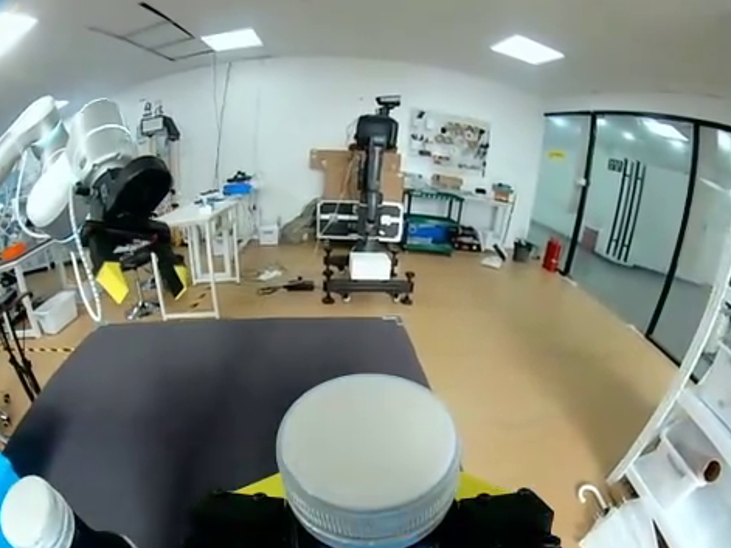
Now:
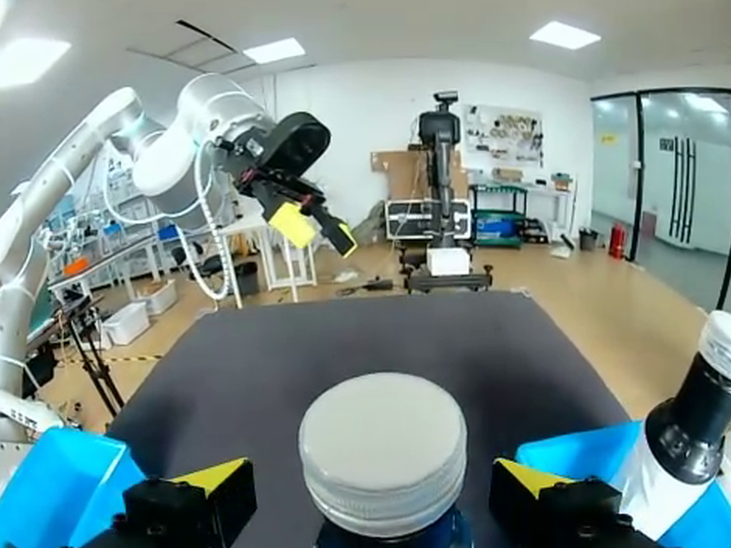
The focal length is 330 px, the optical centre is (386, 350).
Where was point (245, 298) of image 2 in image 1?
[166, 295]
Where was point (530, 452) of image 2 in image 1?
hidden
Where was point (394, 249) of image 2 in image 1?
[319, 249]
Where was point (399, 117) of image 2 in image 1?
[346, 115]
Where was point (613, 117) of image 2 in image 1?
[565, 134]
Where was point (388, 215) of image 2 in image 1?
[320, 213]
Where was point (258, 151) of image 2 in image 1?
[105, 197]
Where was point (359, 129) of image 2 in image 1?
[305, 124]
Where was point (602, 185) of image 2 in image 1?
[544, 198]
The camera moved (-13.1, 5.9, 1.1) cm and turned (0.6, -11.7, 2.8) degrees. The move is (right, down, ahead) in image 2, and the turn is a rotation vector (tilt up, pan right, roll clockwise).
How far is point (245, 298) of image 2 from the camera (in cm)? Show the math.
In image 1: (166, 295)
Lens distortion: too large to triangulate
Depth by eye ≈ 264.2 cm
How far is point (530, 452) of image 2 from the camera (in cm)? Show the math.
In image 1: hidden, so can't triangulate
Depth by eye ≈ 21.3 cm
